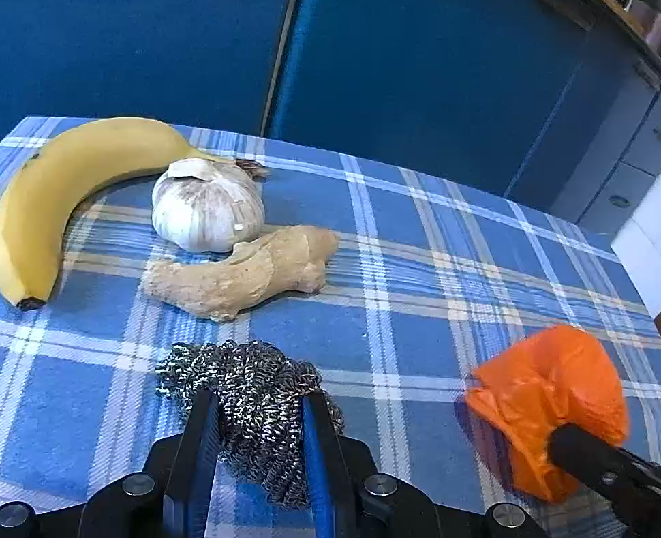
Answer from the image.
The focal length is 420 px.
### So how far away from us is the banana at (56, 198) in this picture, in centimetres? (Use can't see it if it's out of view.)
16.2

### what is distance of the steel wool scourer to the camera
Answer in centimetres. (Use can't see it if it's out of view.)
11.3

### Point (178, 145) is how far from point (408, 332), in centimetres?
16.0

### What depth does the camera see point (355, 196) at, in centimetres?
26.2

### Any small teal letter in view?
No

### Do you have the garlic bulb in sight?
Yes

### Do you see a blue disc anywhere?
No

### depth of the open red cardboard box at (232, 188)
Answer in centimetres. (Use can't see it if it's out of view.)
can't see it

